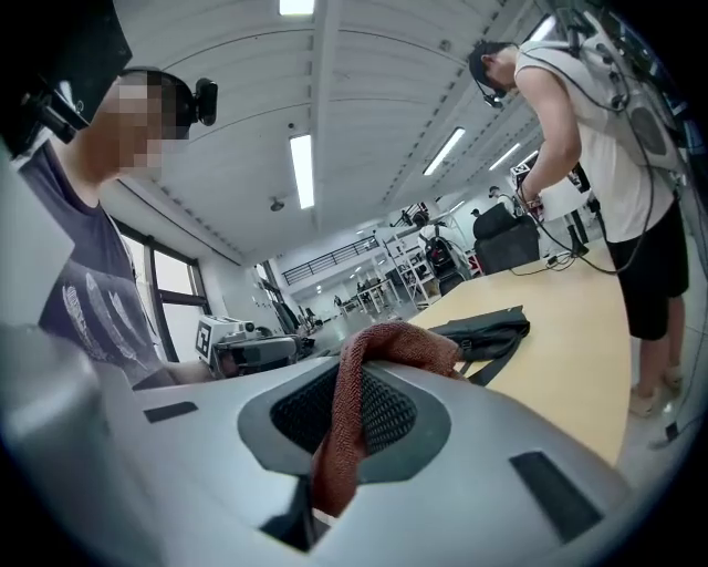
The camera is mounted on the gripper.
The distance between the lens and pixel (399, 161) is 277 cm.
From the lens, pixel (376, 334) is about 10 cm away.
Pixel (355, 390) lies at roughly 9 cm from the camera.
